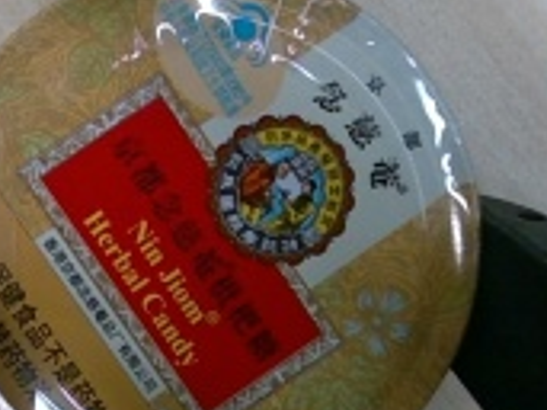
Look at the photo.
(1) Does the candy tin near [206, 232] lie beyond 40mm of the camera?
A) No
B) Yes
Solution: B
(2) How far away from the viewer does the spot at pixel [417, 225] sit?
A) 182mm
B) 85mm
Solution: B
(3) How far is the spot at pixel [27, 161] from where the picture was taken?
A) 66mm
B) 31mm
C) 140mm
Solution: A
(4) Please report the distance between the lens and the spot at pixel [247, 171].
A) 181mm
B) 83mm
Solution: B
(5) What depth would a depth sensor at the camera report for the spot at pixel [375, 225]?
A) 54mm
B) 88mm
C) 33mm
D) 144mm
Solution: B
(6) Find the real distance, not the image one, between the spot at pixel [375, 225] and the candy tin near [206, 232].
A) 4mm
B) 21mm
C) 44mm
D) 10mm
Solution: B
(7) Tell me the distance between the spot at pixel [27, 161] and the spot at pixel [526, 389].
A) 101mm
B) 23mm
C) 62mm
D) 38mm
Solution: C
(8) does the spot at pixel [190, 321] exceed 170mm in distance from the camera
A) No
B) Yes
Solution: A
